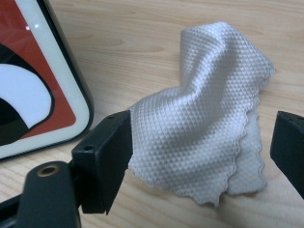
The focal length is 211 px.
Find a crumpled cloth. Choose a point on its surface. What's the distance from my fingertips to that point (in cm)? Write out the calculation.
Where the fingertips would meet: pixel (197, 127), depth ~ 11.2 cm
Crumpled cloth: pixel (204, 116), depth ~ 14.3 cm
Ahead = object depth - fingertip depth = 14.3 - 11.2 = 3.1 cm
Right of the fingertips ~ 0.7 cm
Down from the fingertips ~ -0.6 cm
Total distance = sqrt(ahead**2 + right**2 + down**2) = sqrt(3.1**2 + 0.7**2 + (-0.6)**2) = 3.2 cm
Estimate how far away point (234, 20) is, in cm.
25.0
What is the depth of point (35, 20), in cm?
11.5
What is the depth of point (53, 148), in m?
0.161
